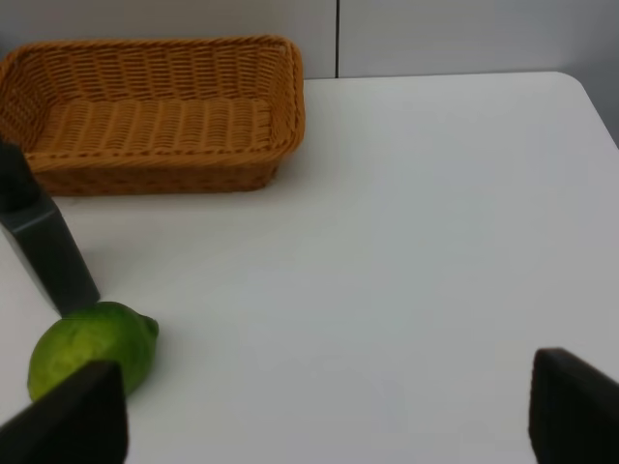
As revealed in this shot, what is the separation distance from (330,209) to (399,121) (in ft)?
0.498

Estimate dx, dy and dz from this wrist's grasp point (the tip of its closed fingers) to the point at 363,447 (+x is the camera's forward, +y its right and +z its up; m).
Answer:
(0.256, 0.030, -0.106)

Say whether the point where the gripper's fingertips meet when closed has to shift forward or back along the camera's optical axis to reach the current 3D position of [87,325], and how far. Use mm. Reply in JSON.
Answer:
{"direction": "forward", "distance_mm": 248}

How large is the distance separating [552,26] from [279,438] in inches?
21.04

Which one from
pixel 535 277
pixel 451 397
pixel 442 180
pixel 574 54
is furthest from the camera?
pixel 574 54

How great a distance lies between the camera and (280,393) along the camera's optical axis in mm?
402

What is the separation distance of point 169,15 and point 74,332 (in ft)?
1.269

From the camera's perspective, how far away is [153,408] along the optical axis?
1.308ft

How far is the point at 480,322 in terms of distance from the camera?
1.439 ft

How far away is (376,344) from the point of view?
0.428 metres

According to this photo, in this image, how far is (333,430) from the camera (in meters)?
0.384

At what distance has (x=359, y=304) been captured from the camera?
0.453 metres

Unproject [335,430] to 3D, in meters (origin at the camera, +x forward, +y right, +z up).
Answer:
(0.384, 0.017, -0.129)

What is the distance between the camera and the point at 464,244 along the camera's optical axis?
494 mm

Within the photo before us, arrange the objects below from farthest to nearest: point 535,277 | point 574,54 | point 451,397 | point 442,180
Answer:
point 574,54
point 442,180
point 535,277
point 451,397

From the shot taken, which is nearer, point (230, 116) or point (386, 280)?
point (386, 280)

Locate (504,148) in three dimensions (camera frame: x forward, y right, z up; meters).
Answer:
(0.581, 0.193, 0.085)

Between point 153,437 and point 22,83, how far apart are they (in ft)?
1.310

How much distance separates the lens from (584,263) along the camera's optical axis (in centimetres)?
47.6

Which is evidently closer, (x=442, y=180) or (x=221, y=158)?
(x=221, y=158)

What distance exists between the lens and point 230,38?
614mm

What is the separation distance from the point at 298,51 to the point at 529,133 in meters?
0.250

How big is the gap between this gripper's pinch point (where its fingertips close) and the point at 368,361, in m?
0.307

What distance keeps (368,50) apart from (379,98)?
0.059 meters

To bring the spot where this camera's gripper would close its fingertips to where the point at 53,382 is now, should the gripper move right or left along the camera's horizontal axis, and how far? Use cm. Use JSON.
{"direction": "left", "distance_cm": 15.8}

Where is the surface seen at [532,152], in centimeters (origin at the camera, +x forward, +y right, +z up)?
(57.5, 21.9, 8.0)

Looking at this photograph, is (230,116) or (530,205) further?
(230,116)
